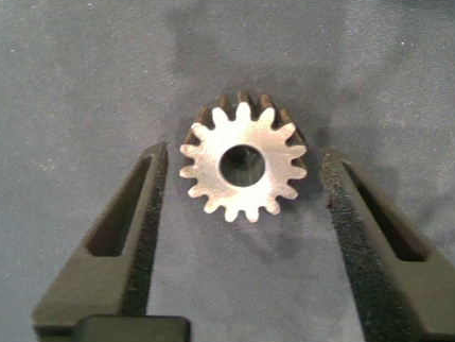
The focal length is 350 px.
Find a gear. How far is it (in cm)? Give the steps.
Position in the image: (244, 167)
Edge pixels: (206, 195), (287, 114)
Apparent span = sqrt((287 - 206)**2 + (195 - 114)**2) = 115 px
Actual span ~ 3.9 cm
Depth = focal length * actual span / apparent span = 350 * 3.9 / 115 = 11.9 cm
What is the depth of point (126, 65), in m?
0.127
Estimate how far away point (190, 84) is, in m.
0.128
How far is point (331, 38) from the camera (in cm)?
12.0
